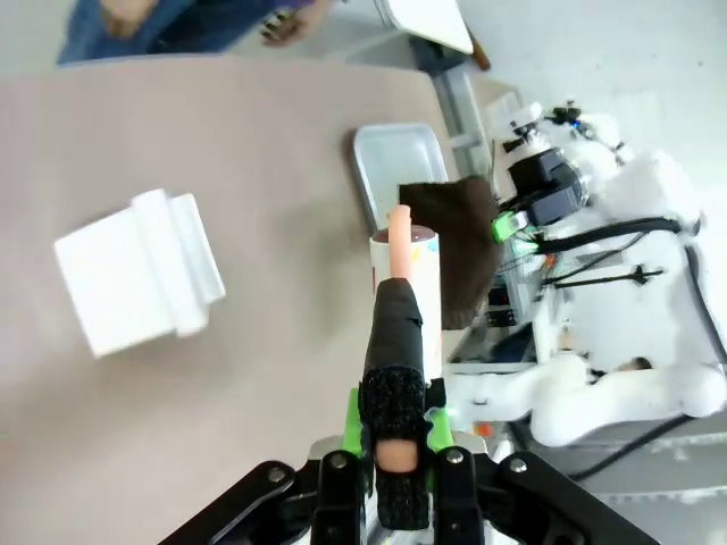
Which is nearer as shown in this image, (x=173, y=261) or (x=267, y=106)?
(x=173, y=261)

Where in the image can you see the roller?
(406, 258)

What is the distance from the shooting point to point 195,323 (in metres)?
0.29

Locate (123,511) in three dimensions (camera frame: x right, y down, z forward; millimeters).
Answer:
(-217, 210, 285)

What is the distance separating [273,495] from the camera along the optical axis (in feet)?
0.30

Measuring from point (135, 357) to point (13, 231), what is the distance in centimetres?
15.7

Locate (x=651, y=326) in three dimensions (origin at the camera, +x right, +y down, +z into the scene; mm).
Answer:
(2613, 434, 3095)

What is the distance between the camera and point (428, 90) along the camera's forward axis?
89.8 cm

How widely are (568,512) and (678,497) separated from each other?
140.61 inches

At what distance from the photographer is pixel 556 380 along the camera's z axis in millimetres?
827

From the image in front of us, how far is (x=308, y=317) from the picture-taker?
0.51 meters

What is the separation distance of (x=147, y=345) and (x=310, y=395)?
226mm

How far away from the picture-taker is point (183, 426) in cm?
35.5

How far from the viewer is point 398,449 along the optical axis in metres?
0.12

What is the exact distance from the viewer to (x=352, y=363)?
0.57 metres

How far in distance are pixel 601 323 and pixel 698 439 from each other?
1499 mm

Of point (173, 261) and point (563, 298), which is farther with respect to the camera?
point (563, 298)

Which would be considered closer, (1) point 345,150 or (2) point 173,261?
(2) point 173,261

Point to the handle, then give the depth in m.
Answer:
[399, 340], 0.136 m
